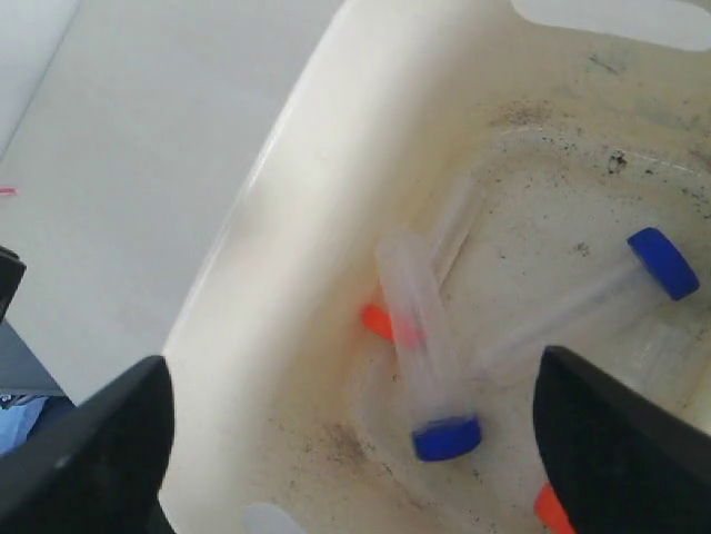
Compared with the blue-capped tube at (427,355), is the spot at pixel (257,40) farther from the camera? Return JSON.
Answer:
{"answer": true}
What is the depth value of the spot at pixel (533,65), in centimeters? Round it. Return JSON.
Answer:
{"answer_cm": 26}
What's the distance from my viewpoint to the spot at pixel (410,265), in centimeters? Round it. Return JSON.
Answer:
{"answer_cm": 32}
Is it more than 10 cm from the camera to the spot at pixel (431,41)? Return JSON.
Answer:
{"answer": true}
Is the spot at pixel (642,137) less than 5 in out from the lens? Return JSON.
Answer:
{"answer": false}
